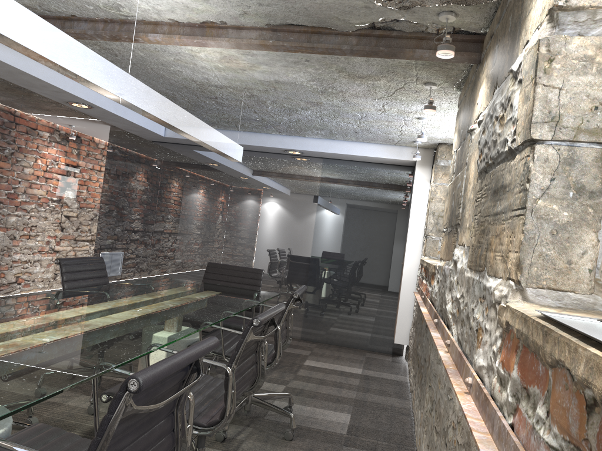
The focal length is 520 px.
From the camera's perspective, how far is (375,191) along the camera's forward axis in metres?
5.61

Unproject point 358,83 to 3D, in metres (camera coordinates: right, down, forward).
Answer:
(0.36, -0.90, 3.31)

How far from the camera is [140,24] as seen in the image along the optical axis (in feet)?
8.90

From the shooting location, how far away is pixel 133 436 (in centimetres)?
127

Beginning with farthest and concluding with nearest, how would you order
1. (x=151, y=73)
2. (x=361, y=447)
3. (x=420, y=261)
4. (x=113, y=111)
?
1. (x=420, y=261)
2. (x=113, y=111)
3. (x=151, y=73)
4. (x=361, y=447)

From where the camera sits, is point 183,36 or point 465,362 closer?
point 465,362

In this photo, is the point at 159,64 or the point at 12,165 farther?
the point at 12,165

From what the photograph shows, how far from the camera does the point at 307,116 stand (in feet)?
14.5

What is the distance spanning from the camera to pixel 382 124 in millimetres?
4355

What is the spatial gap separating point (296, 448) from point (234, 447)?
0.34 m

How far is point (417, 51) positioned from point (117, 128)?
15.3ft

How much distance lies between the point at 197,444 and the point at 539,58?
1904 mm

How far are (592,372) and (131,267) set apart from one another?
5.95m

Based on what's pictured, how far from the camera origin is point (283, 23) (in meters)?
2.54

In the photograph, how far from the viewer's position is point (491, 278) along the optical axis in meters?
1.49

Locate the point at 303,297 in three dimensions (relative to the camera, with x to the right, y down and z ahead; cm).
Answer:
(2, 79, 573)

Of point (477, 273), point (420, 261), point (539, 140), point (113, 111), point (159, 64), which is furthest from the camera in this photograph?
point (420, 261)

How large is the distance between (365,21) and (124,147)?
14.8 ft

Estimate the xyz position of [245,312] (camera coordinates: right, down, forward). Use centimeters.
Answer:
(-44, 69, 411)

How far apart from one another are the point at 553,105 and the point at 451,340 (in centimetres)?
100

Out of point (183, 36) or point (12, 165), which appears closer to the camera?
point (183, 36)

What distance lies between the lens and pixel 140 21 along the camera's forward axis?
2.69 m

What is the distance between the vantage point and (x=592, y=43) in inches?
45.8
